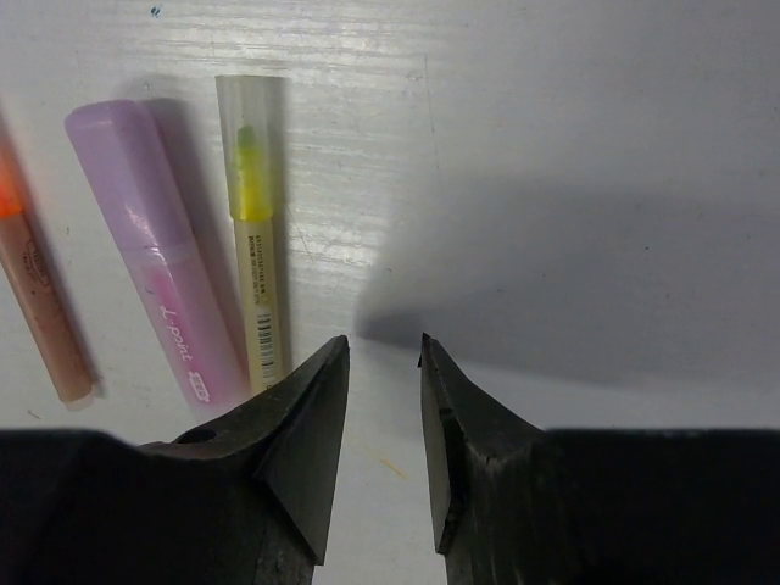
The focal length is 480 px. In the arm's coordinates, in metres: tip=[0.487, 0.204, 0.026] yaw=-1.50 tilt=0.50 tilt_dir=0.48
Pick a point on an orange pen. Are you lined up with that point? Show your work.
Orange pen: at (20, 255)
Where the gripper would land: (388, 337)
Offset right in the image ≈ -0.129 m
Offset up in the image ≈ 0.022 m
Image right, in the arm's axes = (cos(yaw), sin(yaw)) = (cos(-1.50), sin(-1.50)) = (0.071, -0.997)
Image up, in the arm's axes = (-sin(yaw), cos(yaw)) = (0.997, 0.071)
Move = offset right × image right + offset up × image up = -0.129 × (0.071, -0.997) + 0.022 × (0.997, 0.071) = (0.013, 0.130) m
Goal = tip + move = (0.487, 0.204) + (0.013, 0.130) = (0.500, 0.334) m
Length of the move = √(0.013² + 0.130²) = 0.131 m
Lined up (within 0.02 m)? 0.131 ≥ 0.02, so no
